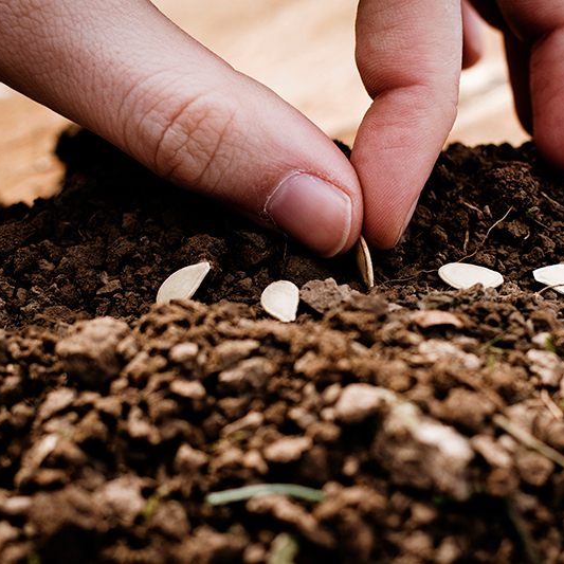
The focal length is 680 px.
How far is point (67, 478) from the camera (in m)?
0.09
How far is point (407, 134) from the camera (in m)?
0.14
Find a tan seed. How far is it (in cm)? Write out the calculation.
Pixel: (182, 283)
Endpoints: (157, 301), (208, 265)
Size in the image = sqrt((208 - 157)^2 + (301 - 265)^2) = 62 px
True size: about 1.1 cm
Distance from the camera = focal length * true size / size in the image = 680 * 1.1 / 62 = 12.1 cm
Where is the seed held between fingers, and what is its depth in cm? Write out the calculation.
Pixel: (365, 262)
Endpoints: (360, 235), (369, 290)
Size in the image = sqrt((369 - 360)^2 + (290 - 235)^2) = 56 px
True size: about 1.1 cm
Distance from the camera = focal length * true size / size in the image = 680 * 1.1 / 56 = 13.4 cm
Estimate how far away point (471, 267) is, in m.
0.13
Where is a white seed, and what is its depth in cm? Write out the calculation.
Pixel: (469, 275)
Endpoints: (439, 272), (503, 279)
Size in the image = sqrt((503 - 439)^2 + (279 - 272)^2) = 64 px
True size: about 1.2 cm
Distance from the camera = focal length * true size / size in the image = 680 * 1.2 / 64 = 12.8 cm
